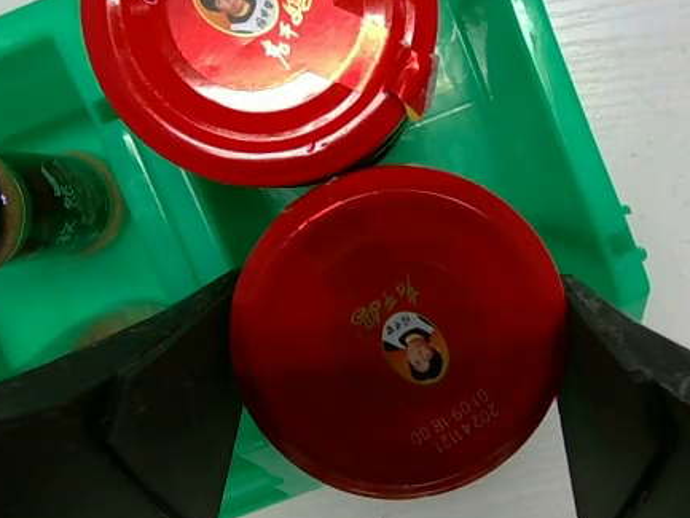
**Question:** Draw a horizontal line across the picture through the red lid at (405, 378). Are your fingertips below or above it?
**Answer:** above

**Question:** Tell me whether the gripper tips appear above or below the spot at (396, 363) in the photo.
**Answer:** above

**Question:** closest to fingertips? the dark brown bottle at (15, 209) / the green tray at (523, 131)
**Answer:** the green tray

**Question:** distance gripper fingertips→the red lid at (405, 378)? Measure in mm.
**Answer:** 34 millimeters

